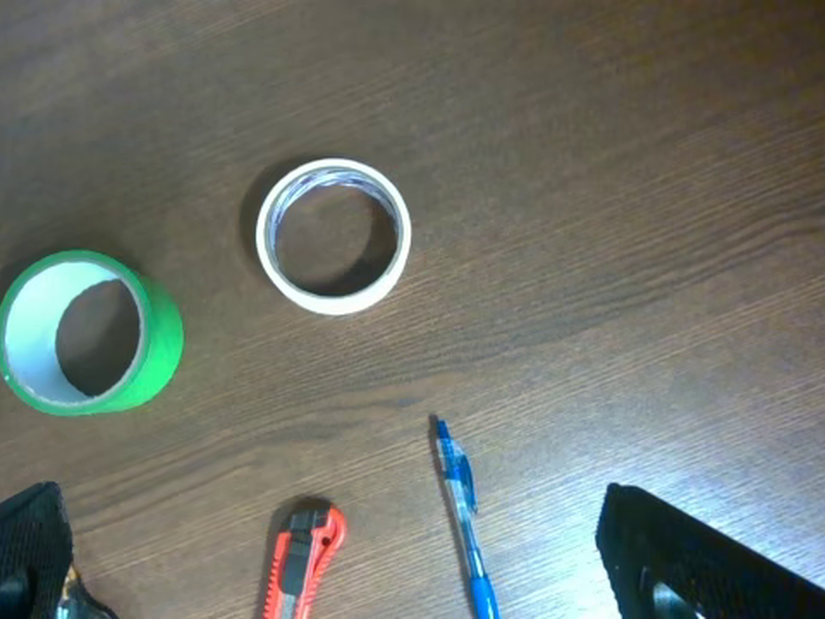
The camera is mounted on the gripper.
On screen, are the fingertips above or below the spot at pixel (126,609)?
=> Above.
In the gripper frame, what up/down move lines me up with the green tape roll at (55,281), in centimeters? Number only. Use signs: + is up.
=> -5
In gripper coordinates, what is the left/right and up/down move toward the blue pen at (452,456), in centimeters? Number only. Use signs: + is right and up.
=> (6, -14)
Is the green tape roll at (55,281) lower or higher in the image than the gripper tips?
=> Higher.
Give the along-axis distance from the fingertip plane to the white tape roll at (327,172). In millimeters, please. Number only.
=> 270
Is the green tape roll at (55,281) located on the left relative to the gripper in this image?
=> Yes.
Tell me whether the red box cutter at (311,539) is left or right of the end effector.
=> left
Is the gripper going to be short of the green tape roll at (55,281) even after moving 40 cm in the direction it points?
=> No.
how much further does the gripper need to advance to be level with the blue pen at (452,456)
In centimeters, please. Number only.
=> 19
